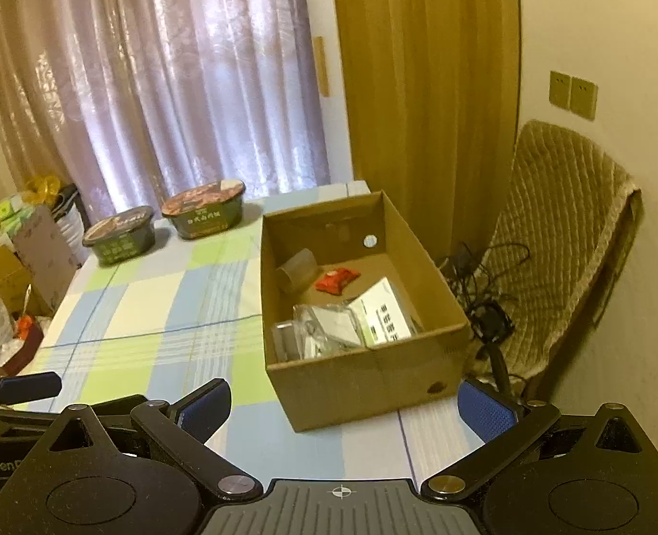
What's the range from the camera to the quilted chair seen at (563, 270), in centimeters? The quilted chair seen at (563, 270) sits about 69.6 cm away.
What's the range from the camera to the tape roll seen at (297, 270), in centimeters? The tape roll seen at (297, 270) sits about 60.9 cm away.
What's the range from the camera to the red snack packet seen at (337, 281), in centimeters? The red snack packet seen at (337, 281) sits about 61.0 cm away.
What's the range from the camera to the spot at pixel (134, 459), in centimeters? The spot at pixel (134, 459) sits about 5.6 cm away.
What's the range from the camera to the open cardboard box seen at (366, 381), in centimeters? The open cardboard box seen at (366, 381) sits about 37.0 cm away.
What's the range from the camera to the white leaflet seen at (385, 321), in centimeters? The white leaflet seen at (385, 321) sits about 42.0 cm away.
